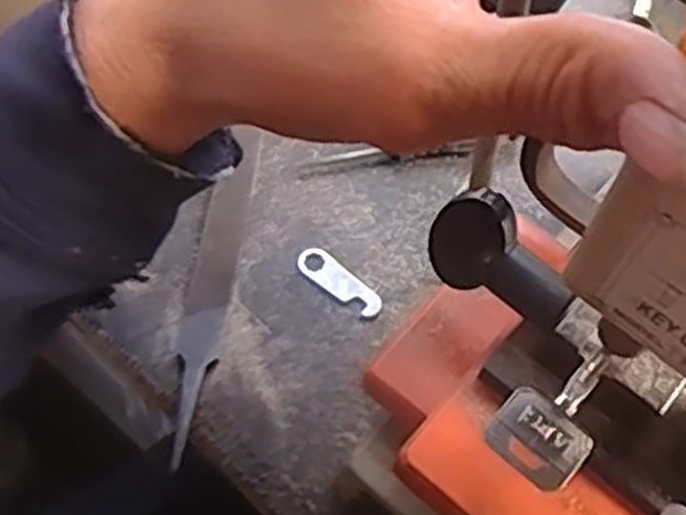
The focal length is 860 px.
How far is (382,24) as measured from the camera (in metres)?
0.164

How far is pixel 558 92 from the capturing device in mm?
155

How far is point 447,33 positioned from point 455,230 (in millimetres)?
140

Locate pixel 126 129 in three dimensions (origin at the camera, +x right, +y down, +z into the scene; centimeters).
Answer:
(-5.0, -3.0, 20.1)

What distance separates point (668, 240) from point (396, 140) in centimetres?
6.5

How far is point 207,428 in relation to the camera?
0.366 m

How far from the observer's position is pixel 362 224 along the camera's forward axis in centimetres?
41.2

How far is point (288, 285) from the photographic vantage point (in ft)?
1.283

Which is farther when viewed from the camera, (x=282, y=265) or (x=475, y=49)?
(x=282, y=265)

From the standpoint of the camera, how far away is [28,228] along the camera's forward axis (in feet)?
0.703

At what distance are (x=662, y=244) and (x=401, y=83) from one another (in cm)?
7.2

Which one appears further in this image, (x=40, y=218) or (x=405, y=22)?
(x=40, y=218)

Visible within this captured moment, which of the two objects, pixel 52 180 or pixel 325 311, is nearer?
pixel 52 180

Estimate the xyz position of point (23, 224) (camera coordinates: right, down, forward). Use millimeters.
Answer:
(-79, -8, 213)

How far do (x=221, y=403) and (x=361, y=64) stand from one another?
23.2 centimetres

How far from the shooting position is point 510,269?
291 mm

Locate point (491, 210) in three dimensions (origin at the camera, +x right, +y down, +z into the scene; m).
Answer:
(0.049, -0.016, 0.287)

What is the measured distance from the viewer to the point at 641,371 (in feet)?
0.886

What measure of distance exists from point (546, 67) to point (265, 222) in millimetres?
261

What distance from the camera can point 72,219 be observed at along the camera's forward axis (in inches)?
8.57

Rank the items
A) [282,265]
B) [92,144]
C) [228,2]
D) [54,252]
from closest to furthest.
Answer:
1. [228,2]
2. [92,144]
3. [54,252]
4. [282,265]

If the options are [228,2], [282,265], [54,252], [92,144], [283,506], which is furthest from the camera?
[282,265]

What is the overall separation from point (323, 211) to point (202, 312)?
0.250 ft
